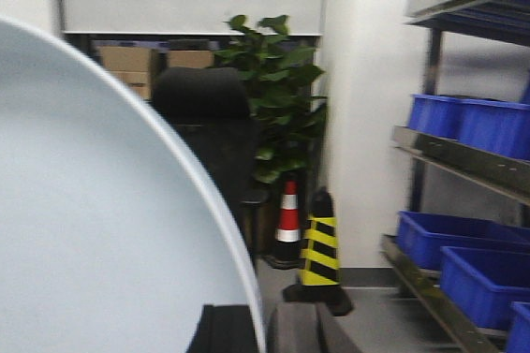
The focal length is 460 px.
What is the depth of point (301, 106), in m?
2.639
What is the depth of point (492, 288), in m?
1.498
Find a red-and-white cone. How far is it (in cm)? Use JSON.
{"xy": [284, 257], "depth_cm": 274.0}
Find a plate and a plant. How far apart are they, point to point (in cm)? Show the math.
Plate: at (101, 239), depth ≈ 13.7 cm
Plant: at (277, 74), depth ≈ 231.3 cm
Gap in the image plane ≈ 69.5 cm
Depth gap = 231.3 - 13.7 = 217.6 cm
Total distance = √(gap in the image plane² + depth gap²) = √(69.5² + 217.6²) = 228.4 cm
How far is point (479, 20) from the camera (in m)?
1.658
